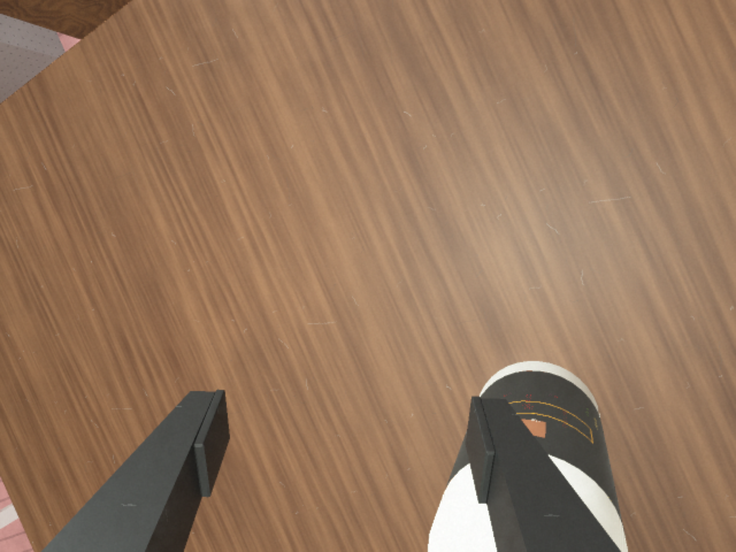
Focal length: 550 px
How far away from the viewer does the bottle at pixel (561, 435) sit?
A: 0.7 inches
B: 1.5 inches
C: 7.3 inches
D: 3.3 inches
C
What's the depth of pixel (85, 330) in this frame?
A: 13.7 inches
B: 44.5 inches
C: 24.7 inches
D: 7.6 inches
A
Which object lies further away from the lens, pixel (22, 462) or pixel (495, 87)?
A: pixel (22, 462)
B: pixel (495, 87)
A
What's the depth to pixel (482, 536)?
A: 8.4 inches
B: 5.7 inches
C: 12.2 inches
B
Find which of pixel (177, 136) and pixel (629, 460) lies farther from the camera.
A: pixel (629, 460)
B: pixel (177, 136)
B
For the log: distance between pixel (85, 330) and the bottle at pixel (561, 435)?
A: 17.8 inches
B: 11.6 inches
B
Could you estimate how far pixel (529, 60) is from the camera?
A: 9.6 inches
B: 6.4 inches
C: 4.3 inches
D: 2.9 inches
A
